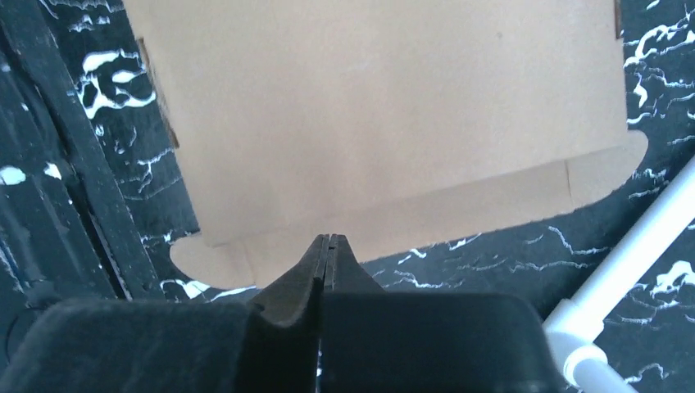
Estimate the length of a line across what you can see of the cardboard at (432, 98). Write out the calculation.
Real size ≈ 25.3 cm
Opposite edges: (180, 145), (621, 63)
Size in the image = √((621 − 180)² + (145 − 63)²) = 449 px
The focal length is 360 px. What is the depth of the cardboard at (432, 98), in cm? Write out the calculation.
Depth = focal length × real size / size in the image = 360 × 25.3 / 449 = 20.3 cm
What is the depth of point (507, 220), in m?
0.282
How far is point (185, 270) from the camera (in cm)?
27.7
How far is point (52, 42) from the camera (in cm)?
24.3
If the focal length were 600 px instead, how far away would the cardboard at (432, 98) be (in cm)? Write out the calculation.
Depth = focal length × real size / size in the image = 600 × 25.3 / 449 = 33.8 cm
